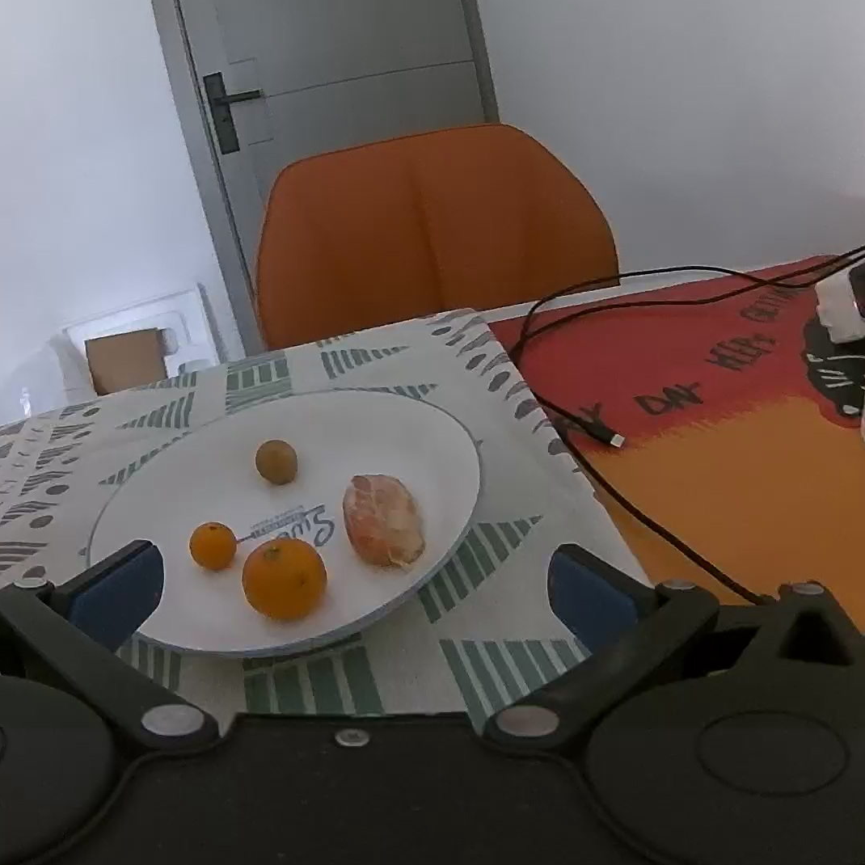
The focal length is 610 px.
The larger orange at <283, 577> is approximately 3.8 cm in width.
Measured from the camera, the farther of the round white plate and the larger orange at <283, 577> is the round white plate.
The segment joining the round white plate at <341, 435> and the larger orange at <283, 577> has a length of 13.1 cm.
